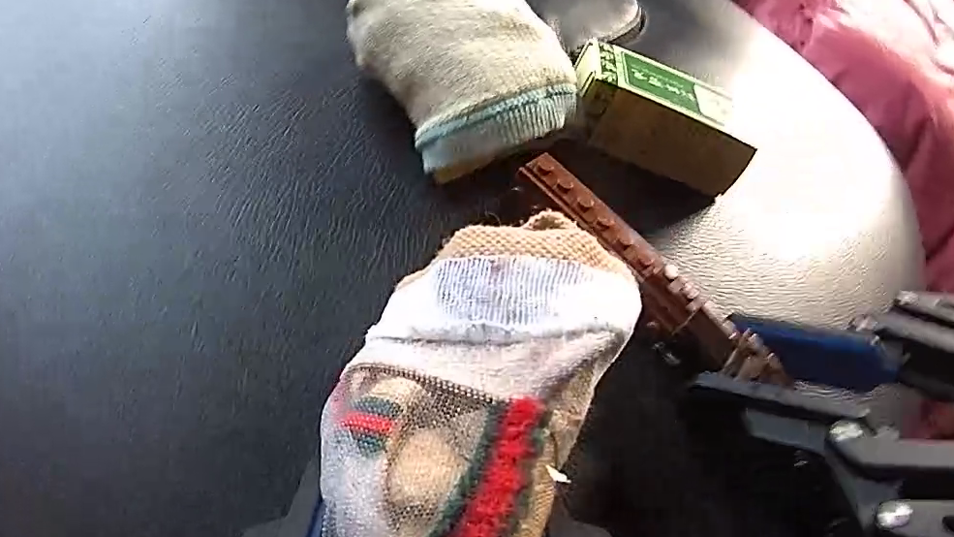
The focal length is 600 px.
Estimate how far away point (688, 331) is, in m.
0.165
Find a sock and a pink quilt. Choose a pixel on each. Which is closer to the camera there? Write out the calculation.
Sock: pixel (446, 428), depth ≈ 9.7 cm
Pink quilt: pixel (833, 17), depth ≈ 47.8 cm
Comparison: 9.7 < 47.8
Answer: sock
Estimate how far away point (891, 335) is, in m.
0.139
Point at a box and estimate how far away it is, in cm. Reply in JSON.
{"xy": [644, 113], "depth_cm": 19.6}
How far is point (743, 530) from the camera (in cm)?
15.3
